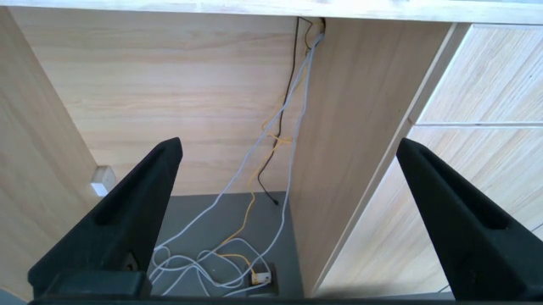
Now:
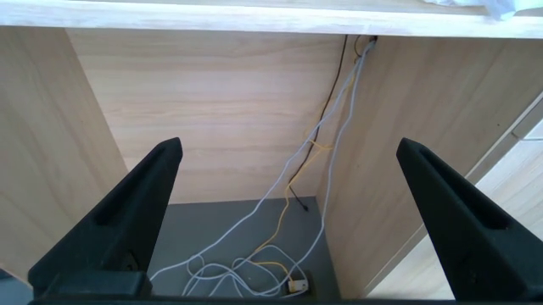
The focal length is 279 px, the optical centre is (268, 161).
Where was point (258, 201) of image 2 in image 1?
[229, 195]
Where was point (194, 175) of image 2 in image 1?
hidden
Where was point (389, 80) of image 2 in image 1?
[332, 72]
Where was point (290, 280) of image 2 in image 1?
[252, 272]
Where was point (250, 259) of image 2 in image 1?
[216, 251]
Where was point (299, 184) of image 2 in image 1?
[269, 178]
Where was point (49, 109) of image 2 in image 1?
out of view
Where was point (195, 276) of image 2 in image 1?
[159, 267]
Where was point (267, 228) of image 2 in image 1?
[236, 221]
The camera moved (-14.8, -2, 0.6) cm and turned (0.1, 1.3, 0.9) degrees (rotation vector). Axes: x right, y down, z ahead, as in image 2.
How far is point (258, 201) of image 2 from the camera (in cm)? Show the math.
Same point in image 1: (229, 195)
Lens distortion: small
With the camera's turn undone = (229, 195) rotated by (-0.1, -1.3, -0.9) degrees = (223, 196)
Disparity in x = 223 − 258 = -35 px
Pixels from centre = 223 − 268 = -45 px
Depth = (focal length × move right − pixels from centre × move ahead) ÷ disparity = (279 × (-14.8) − (-45) × 0.6) ÷ (-35) = (-4129.2 − (-27)) ÷ (-35) = -4102.2 ÷ (-35) = 117.2 cm
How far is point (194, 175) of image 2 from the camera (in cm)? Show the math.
Same point in image 1: hidden, so can't triangulate
Depth ≈ 104.6 cm
